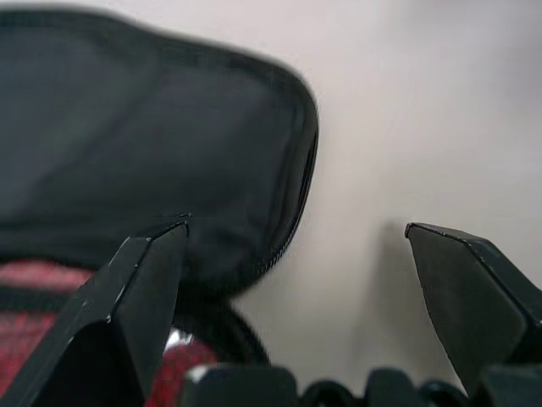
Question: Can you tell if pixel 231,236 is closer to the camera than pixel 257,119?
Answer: Yep

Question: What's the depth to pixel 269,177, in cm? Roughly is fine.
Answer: Around 12 centimetres

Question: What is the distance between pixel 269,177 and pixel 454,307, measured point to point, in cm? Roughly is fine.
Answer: Around 7 centimetres

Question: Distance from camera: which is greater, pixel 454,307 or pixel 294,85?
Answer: Pixel 294,85

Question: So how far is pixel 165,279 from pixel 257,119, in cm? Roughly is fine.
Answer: Around 8 centimetres

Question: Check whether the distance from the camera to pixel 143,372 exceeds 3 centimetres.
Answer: Yep

